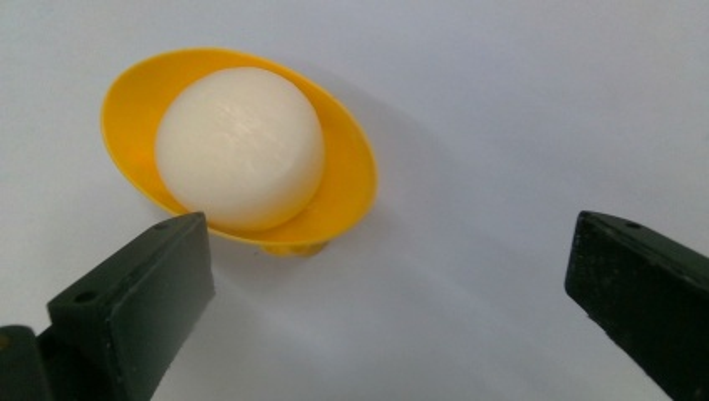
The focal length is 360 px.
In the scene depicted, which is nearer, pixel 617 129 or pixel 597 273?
pixel 597 273

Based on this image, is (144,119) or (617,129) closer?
(144,119)

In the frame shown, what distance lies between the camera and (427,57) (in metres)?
0.217

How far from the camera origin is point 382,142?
201 millimetres

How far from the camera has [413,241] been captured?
183 millimetres

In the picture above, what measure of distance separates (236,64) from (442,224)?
12.3 cm

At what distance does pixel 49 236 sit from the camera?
0.202 metres

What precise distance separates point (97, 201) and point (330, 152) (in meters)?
0.142

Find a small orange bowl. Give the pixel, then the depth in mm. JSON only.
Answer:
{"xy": [351, 192], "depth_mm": 158}

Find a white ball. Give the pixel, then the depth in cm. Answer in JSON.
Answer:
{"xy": [238, 146], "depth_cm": 14.0}

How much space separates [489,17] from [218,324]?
234 millimetres

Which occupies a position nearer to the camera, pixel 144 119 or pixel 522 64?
pixel 144 119

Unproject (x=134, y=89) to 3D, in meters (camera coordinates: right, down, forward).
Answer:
(-0.096, -0.048, 0.158)

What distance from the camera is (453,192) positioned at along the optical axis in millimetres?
189

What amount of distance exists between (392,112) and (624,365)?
163 millimetres

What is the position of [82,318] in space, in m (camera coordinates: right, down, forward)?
(-0.041, 0.018, 0.055)

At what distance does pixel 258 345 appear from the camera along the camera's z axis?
0.174 m

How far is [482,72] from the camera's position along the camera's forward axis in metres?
0.210

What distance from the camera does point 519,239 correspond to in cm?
17.8
